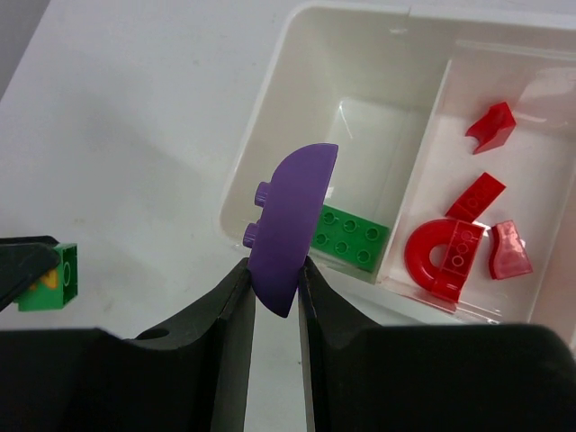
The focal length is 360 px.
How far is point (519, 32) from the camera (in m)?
0.158
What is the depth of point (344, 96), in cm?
27.3
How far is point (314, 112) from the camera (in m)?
0.247
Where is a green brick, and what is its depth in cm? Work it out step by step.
Pixel: (345, 236)
Edge pixels: (342, 259), (357, 217)
Span in the image = √((357 - 342)² + (259 - 217)²) = 45 px
Physical span ≈ 3.1 cm
Depth = focal length · physical span / span in the image = 360 · 3.1 / 45 = 24.8 cm
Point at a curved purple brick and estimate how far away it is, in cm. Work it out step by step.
Pixel: (291, 200)
Edge pixels: (258, 297), (306, 147)
Span in the image = √((306 - 258)² + (297 - 147)²) = 157 px
Physical span ≈ 5.5 cm
Depth = focal length · physical span / span in the image = 360 · 5.5 / 157 = 12.6 cm
